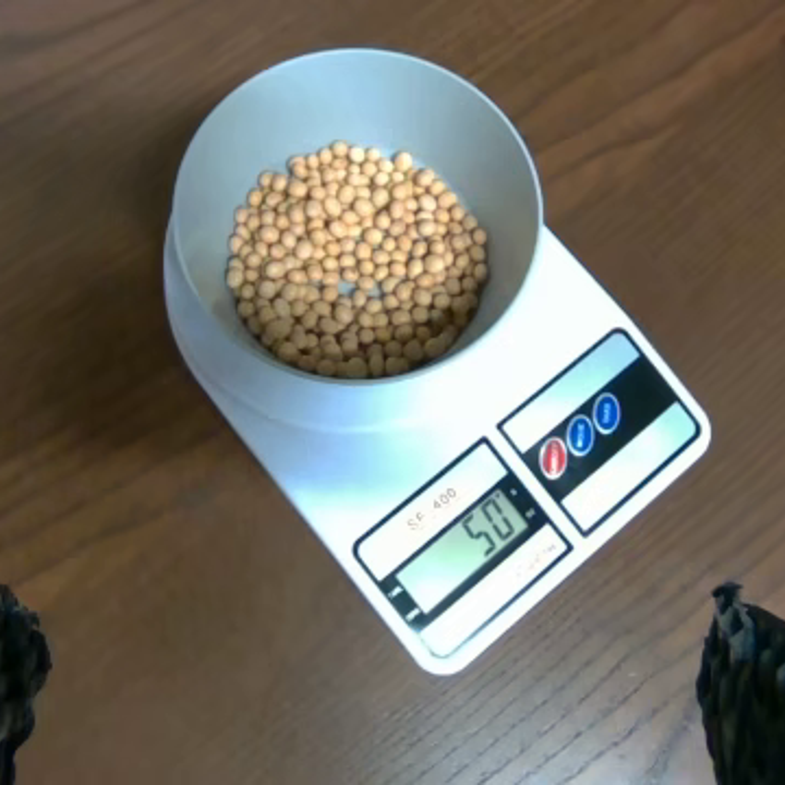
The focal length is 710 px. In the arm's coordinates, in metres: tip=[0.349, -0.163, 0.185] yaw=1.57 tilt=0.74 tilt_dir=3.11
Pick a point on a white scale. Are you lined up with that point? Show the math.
White scale: at (463, 476)
Going straight down, the gripper lands at: (360, 613)
Error right in the image ≈ 0.039 m
Error up in the image ≈ 0.051 m
Image right, in the arm's axes = (cos(yaw), sin(yaw)) = (cos(1.57), sin(1.57)) = (0.001, 1.000)
Image up, in the arm's axes = (-sin(yaw), cos(yaw)) = (-1.000, 0.001)
Move = error right · image right + error up · image up = 0.039 · (0.001, 1.000) + 0.051 · (-1.000, 0.001) = (-0.051, 0.039) m
Target = tip + move = (0.349, -0.163) + (-0.051, 0.039) = (0.298, -0.124) m
Distance to move = √((-0.051)² + 0.039²) = 0.064 m
Lined up (within 0.02 m)? 0.064 ≥ 0.02, so no
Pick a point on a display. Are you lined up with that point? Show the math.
Display: at (491, 526)
Going straight down, the gripper lands at: (360, 613)
Error right in the image ≈ 0.050 m
Error up in the image ≈ 0.032 m
Image right, in the arm's axes = (cos(yaw), sin(yaw)) = (cos(1.57), sin(1.57)) = (0.001, 1.000)
Image up, in the arm's axes = (-sin(yaw), cos(yaw)) = (-1.000, 0.001)
Move = error right · image right + error up · image up = 0.050 · (0.001, 1.000) + 0.032 · (-1.000, 0.001) = (-0.032, 0.050) m
Target = tip + move = (0.349, -0.163) + (-0.032, 0.050) = (0.317, -0.113) m
Distance to move = √((-0.032)² + 0.050²) = 0.059 m
Lined up (within 0.02 m)? 0.059 ≥ 0.02, so no
